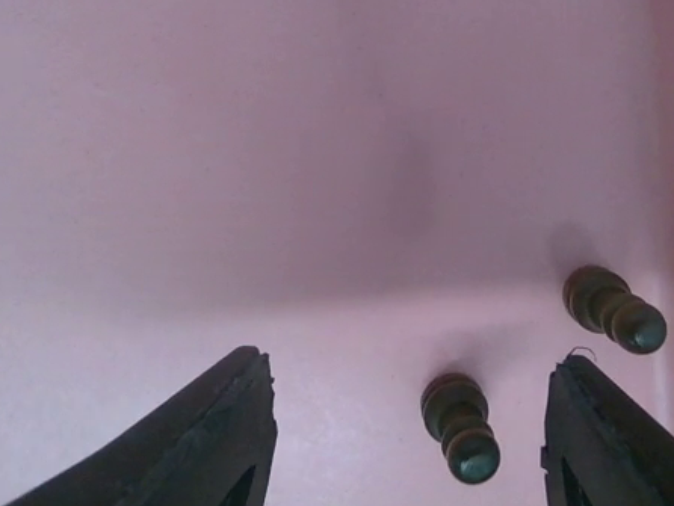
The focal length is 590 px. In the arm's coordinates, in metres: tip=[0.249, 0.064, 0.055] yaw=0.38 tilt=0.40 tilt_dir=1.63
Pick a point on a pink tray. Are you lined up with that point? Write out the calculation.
Pink tray: at (307, 88)
Spot straight below the gripper: (392, 305)
Gap right in the image ≈ -0.020 m
Gap up in the image ≈ 0.051 m
Image right, in the arm's axes = (cos(yaw), sin(yaw)) = (cos(0.38), sin(0.38)) = (0.929, 0.371)
Image up, in the arm's axes = (-sin(yaw), cos(yaw)) = (-0.371, 0.929)
Move = gap right * image right + gap up * image up = -0.020 * (0.929, 0.371) + 0.051 * (-0.371, 0.929) = (-0.038, 0.040) m
Goal = tip + move = (0.249, 0.064) + (-0.038, 0.040) = (0.211, 0.104) m
Distance to move = sqrt((-0.038)^2 + 0.040^2) = 0.055 m
Lined up (within 0.02 m)? 0.055 >= 0.02, so no
